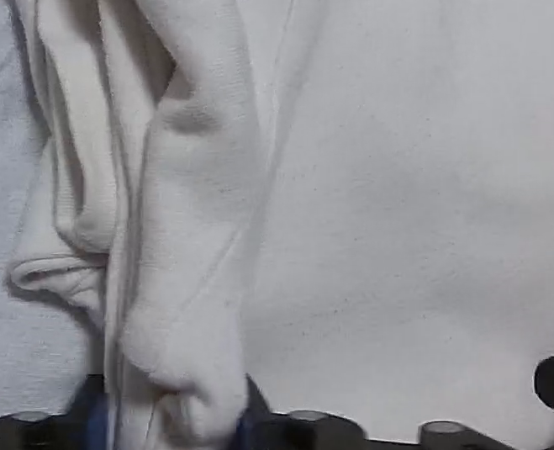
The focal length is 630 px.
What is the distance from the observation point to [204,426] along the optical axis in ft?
0.390

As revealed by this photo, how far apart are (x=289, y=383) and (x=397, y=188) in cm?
6.2

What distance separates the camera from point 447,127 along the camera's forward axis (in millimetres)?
189

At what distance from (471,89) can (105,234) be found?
0.413 feet

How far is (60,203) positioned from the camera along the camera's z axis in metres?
0.147

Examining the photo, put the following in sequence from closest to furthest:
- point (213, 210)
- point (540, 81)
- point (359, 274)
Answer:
1. point (213, 210)
2. point (359, 274)
3. point (540, 81)

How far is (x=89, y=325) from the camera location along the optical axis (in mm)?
157

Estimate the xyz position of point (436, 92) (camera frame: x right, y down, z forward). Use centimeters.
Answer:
(5.0, -4.1, 19.0)

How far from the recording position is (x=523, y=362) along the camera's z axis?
0.663 feet

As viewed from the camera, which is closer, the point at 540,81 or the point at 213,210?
the point at 213,210

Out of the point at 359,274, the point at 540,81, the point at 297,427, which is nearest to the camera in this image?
the point at 297,427

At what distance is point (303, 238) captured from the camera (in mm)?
164

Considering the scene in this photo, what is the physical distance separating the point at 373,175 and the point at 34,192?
9.2 cm

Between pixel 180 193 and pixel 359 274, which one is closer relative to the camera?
pixel 180 193

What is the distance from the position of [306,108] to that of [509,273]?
0.086 m

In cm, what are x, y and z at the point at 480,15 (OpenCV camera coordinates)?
(7.2, -7.2, 20.5)

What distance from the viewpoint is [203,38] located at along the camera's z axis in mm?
122

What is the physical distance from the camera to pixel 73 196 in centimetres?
14.6

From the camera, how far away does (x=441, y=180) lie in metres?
0.185

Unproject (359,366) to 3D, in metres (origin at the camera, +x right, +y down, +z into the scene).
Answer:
(0.023, 0.038, 0.171)

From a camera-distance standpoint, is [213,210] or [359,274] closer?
[213,210]

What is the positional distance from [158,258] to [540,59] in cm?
16.8

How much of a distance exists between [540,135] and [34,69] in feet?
0.540
